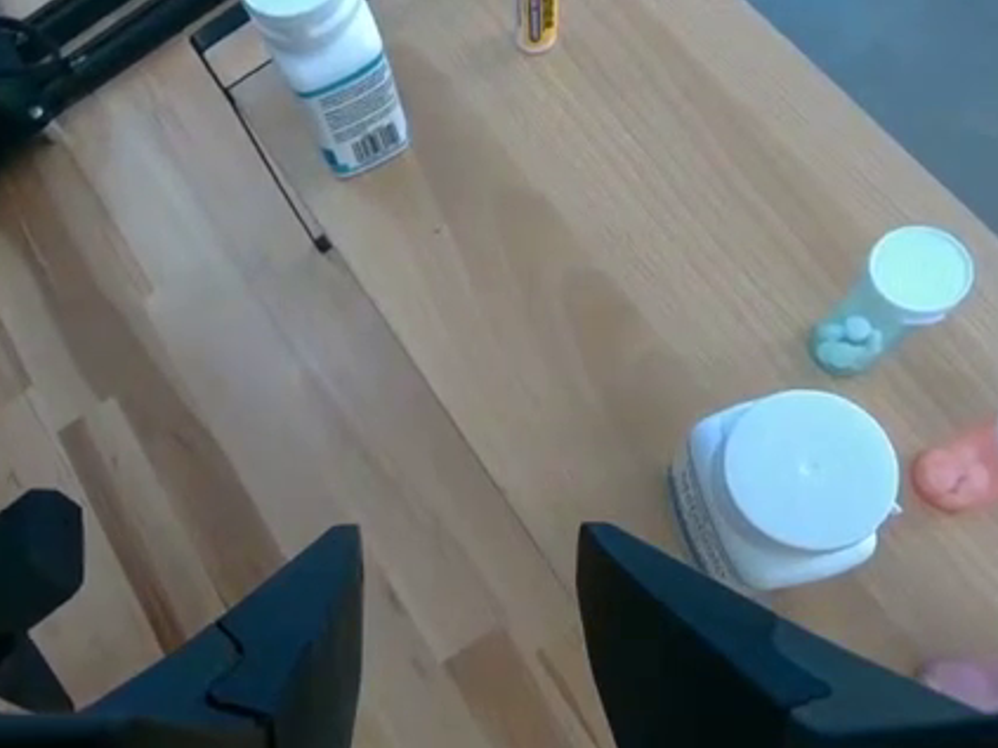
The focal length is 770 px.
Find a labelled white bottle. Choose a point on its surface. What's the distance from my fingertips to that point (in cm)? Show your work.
Where the fingertips would meet: at (484, 554), depth ≈ 10.9 cm
Labelled white bottle: at (336, 81), depth ≈ 26.7 cm
Ahead = object depth - fingertip depth = 26.7 - 10.9 = 15.8 cm
Right of the fingertips ≈ -3.7 cm
Down from the fingertips ≈ -13.9 cm
Distance = √(ahead² + right² + down²) = √(15.8² + (-3.7)² + (-13.9)²) = 21.4 cm
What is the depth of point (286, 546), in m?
0.433
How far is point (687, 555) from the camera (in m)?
0.256
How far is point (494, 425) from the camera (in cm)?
28.0
